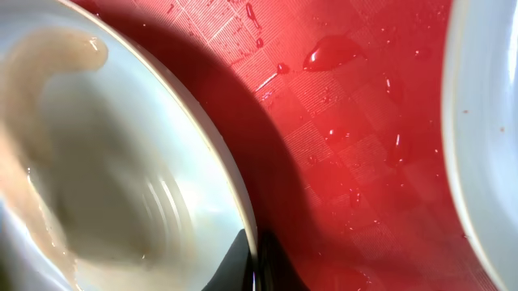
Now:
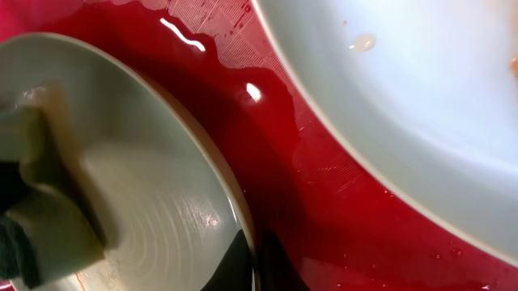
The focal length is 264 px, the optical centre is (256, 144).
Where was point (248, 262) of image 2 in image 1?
on the gripper
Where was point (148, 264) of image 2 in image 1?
out of view
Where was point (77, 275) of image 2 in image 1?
out of view
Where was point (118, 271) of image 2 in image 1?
out of view
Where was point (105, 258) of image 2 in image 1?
out of view
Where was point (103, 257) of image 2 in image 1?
out of view
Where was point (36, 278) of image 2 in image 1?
out of view
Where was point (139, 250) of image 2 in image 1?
out of view
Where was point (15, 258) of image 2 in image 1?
out of view
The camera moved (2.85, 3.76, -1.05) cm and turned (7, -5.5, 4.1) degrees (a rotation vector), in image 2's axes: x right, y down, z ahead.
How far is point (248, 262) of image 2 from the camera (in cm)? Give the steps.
Same point in image 1: it moves with the camera, so can't triangulate
Depth ≈ 7.2 cm
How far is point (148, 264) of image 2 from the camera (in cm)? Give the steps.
Same point in image 1: out of view, so can't triangulate
Depth ≈ 12.0 cm
